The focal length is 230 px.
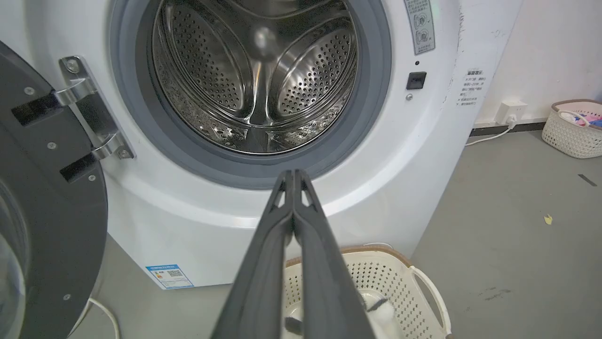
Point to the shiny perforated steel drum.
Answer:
(254,80)

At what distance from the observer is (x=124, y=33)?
0.236 m

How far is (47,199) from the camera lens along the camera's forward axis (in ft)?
0.781

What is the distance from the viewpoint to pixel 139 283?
59.0cm

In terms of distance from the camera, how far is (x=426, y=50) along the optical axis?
26.9 cm

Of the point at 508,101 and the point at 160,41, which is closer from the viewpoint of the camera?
the point at 160,41

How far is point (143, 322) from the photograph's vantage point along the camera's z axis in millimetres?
518

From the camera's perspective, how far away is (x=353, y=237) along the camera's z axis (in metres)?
0.458

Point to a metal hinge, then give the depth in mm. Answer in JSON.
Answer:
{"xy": [89, 117], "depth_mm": 284}

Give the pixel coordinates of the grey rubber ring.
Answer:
(371, 94)

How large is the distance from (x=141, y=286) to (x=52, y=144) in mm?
506

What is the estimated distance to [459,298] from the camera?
51.1 cm

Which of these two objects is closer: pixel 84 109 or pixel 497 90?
pixel 84 109

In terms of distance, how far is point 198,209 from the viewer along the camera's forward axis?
40.3cm

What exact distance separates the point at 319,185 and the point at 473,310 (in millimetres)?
474

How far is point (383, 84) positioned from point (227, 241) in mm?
380

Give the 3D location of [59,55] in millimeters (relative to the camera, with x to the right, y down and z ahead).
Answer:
(-263, -122, 243)

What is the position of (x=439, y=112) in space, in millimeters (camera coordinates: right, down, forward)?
(195, -69, 302)

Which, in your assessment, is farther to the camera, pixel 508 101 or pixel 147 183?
pixel 508 101

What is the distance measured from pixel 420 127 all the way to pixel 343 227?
22.4cm
